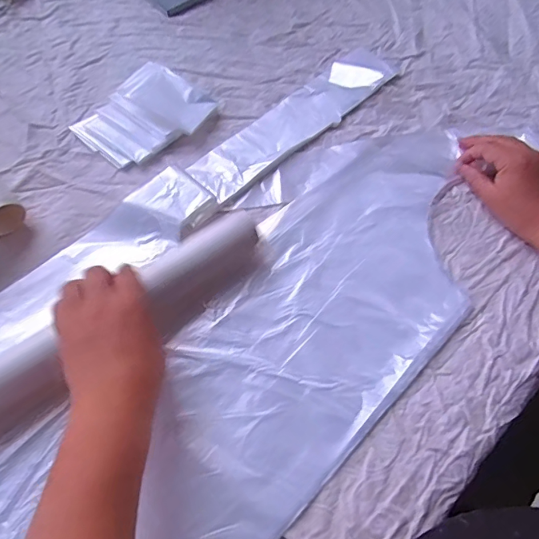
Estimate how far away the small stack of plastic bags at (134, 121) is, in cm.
49.8
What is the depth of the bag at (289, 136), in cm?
51.4
